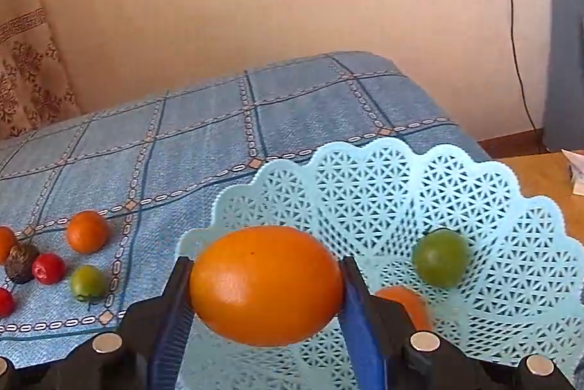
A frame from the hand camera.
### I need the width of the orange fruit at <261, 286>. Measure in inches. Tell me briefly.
1.7 inches

